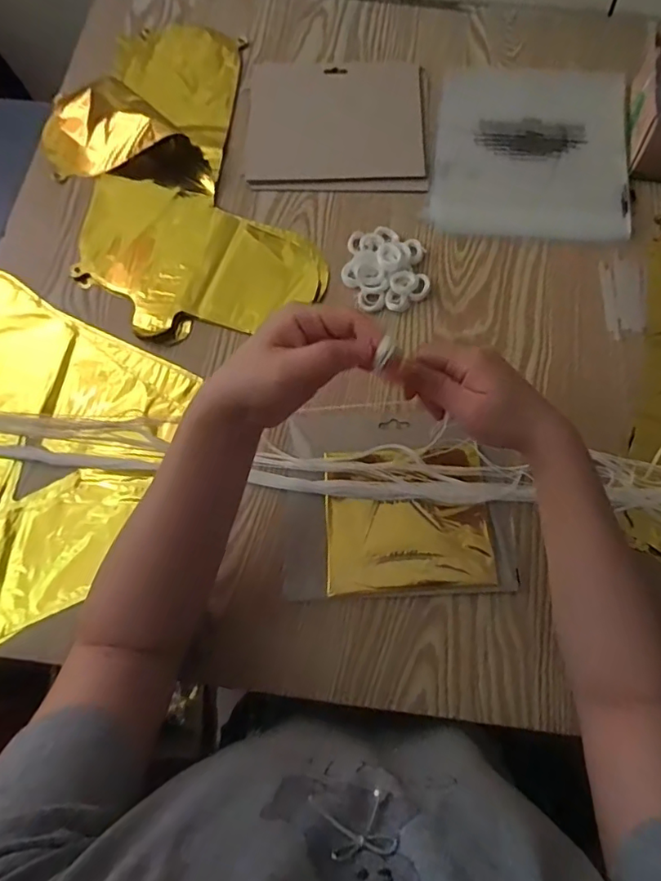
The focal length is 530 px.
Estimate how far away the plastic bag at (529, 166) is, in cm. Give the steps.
Opposite edges: (434, 154), (627, 154)
Actual size ~ 21.2 cm
Size in pixels = 627 - 434 = 193 px
Depth = focal length * actual size / size in pixels = 530 * 21.2 / 193 = 58.2 cm
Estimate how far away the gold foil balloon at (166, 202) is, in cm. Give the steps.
Opposite edges: (134, 34), (245, 333)
Actual size ~ 33.3 cm
Size in pixels = sqrt((245 - 134)**2 + (333 - 34)**2) = 319 px
Depth = focal length * actual size / size in pixels = 530 * 33.3 / 319 = 55.3 cm
